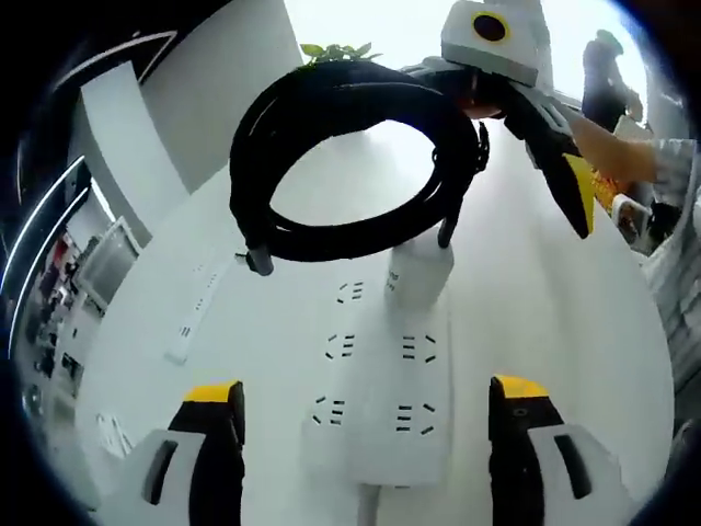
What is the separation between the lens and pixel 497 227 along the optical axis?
0.232 meters

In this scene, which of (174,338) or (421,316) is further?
(174,338)

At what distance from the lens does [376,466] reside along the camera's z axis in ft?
0.312

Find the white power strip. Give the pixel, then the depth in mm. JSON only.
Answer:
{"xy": [383, 411], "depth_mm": 116}

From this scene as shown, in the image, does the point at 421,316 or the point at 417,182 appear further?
the point at 417,182

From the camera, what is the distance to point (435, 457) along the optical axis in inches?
3.75

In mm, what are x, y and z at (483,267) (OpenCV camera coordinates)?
(118, -8, 202)

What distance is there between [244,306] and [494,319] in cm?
25.2

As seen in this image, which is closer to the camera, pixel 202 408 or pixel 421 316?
pixel 202 408

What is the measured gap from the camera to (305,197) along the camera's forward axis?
14.57 inches

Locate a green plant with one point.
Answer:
(334,52)

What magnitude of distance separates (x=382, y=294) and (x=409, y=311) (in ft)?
0.081

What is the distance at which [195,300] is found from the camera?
268mm

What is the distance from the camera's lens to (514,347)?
0.481ft

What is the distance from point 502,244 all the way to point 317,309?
0.203m

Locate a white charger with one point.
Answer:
(420, 274)

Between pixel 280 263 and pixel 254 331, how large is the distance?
0.302ft

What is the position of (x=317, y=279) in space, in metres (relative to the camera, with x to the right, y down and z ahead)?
(-0.046, 0.004, 0.238)

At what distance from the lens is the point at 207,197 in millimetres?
572

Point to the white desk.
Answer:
(570, 329)

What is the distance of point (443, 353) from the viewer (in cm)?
13.6
